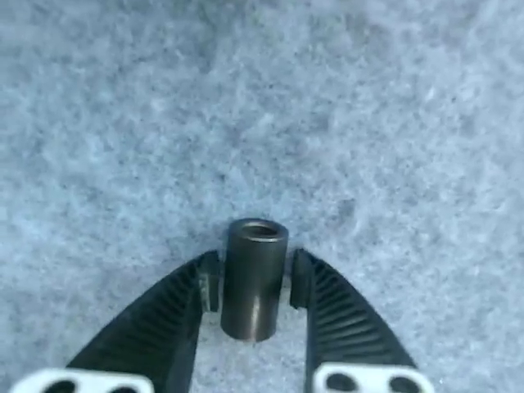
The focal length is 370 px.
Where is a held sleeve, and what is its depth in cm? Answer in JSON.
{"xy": [255, 282], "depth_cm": 10.9}
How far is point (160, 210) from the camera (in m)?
0.119
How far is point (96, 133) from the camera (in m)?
0.112
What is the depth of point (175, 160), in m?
0.115
